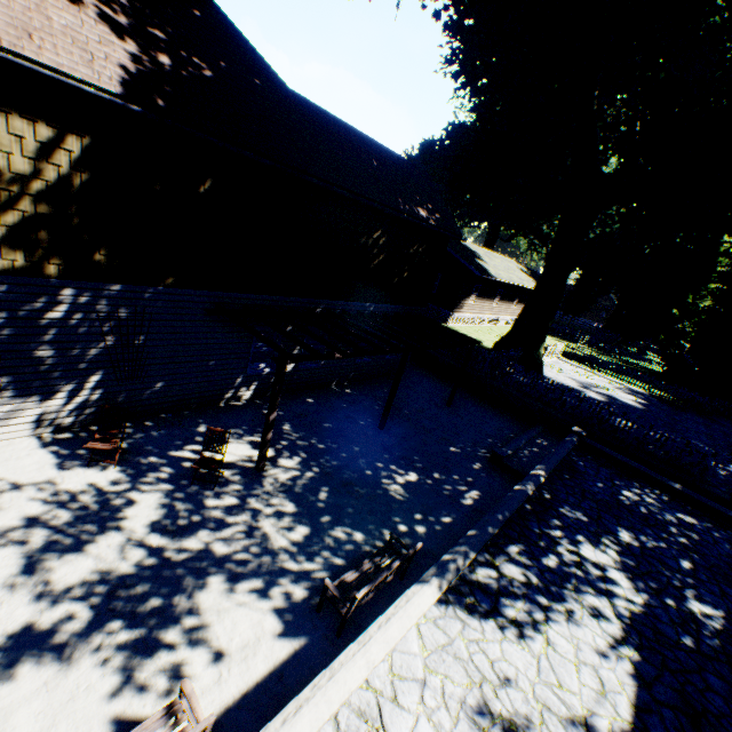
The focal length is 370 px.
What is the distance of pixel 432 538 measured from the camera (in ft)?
27.8

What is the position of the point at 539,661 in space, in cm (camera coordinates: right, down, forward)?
(252, 431, 533)

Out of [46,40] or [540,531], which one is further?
[540,531]

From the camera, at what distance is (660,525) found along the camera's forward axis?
32.2ft

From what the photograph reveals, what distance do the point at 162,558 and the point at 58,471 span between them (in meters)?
3.08

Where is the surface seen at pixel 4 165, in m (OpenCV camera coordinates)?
(-5.93, -3.29, 6.00)

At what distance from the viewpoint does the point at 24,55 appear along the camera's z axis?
5.51 metres

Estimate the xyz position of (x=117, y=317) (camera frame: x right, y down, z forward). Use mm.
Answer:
(-5533, -1081, 8141)

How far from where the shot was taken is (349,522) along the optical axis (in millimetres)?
8195

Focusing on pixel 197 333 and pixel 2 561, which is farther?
pixel 197 333

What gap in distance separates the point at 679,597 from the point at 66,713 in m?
10.4

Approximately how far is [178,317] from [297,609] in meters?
7.02

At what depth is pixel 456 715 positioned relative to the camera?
4.41 meters

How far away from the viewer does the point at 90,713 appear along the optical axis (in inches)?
169

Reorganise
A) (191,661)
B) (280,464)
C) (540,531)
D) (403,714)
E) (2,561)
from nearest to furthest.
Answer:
1. (403,714)
2. (191,661)
3. (2,561)
4. (540,531)
5. (280,464)

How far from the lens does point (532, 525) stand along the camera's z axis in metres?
8.27

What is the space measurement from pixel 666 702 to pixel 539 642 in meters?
1.82

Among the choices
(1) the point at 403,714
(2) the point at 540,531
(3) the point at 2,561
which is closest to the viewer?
(1) the point at 403,714

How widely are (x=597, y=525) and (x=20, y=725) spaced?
10.7 metres

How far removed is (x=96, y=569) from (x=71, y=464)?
109 inches

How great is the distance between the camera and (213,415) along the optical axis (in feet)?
34.5

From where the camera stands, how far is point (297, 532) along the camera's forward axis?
754 centimetres

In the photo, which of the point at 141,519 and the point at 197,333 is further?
the point at 197,333
